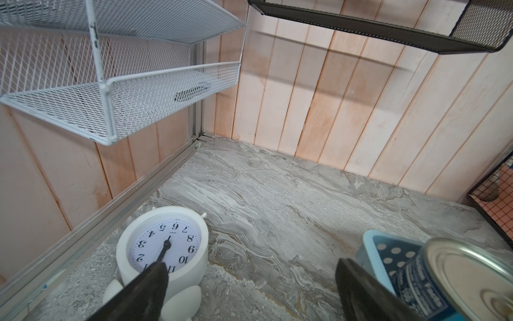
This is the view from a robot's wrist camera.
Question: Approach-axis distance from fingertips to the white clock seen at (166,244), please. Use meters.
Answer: roughly 0.068 m

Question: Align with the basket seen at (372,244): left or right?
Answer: right

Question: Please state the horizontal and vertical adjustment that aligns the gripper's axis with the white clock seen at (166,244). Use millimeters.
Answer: left 89 mm, down 65 mm

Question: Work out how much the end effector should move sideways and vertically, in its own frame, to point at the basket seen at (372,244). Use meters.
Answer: right 0.116 m, down 0.056 m

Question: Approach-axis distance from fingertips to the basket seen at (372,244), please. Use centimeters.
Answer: roughly 6.0 cm

